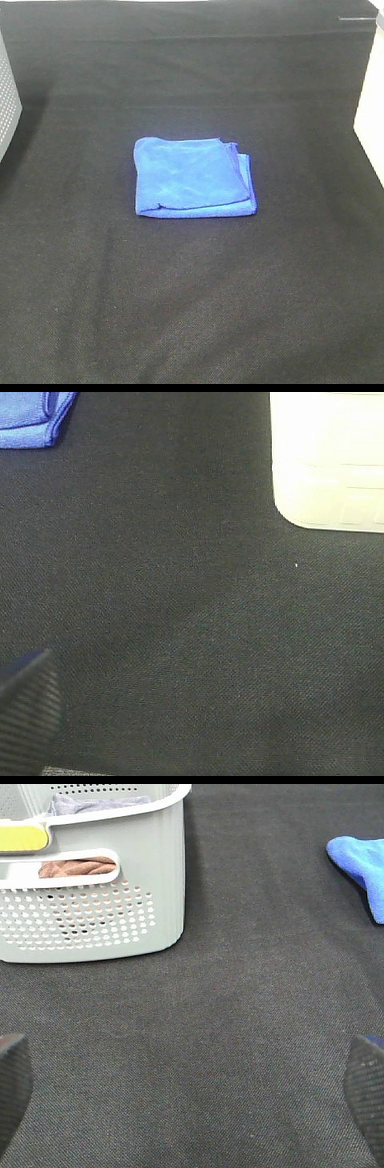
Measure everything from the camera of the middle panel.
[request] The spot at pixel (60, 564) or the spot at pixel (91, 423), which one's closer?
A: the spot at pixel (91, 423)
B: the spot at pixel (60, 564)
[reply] B
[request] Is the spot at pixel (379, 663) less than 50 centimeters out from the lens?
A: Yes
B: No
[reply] A
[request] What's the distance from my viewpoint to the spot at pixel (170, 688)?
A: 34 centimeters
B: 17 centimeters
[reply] A
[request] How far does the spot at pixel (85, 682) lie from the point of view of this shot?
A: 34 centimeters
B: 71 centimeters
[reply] A
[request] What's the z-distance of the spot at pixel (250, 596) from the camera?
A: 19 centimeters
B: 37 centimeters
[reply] B
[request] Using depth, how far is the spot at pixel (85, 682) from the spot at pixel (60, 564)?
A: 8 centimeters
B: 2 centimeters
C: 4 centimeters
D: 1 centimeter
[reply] A
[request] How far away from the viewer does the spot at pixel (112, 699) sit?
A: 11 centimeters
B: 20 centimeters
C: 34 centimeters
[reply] C
